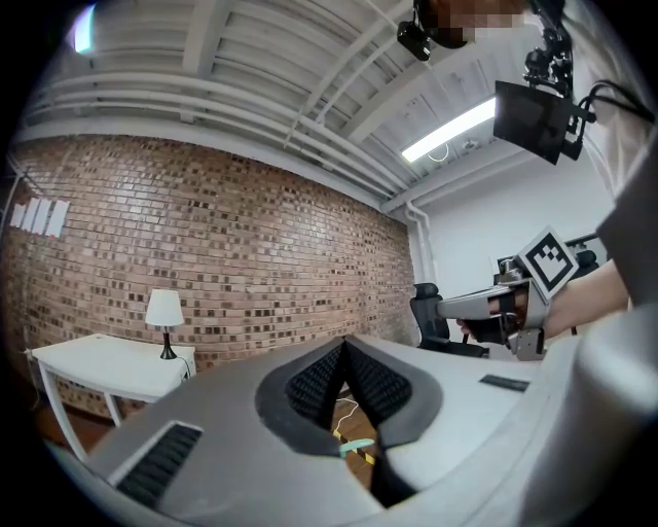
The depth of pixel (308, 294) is 1.29 m.
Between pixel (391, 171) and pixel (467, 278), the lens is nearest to pixel (467, 278).
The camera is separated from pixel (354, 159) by 1.58 m.
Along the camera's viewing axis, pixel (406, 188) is 1.91 m out.
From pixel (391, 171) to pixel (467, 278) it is 1.88 m.
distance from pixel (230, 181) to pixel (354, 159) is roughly 1.30 m
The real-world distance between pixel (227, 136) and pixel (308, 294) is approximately 1.63 m.
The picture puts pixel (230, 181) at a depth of 1.03 m.
